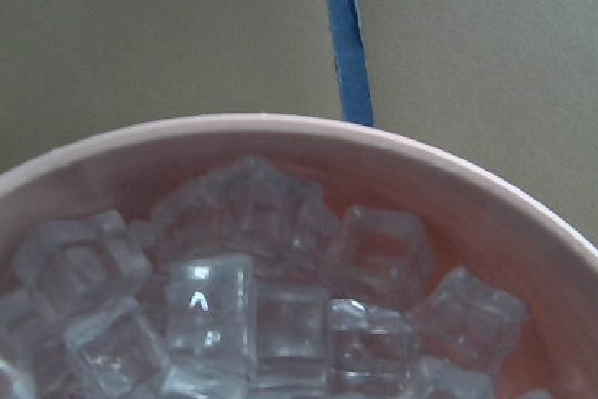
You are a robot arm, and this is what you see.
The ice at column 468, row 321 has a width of 2.7cm.
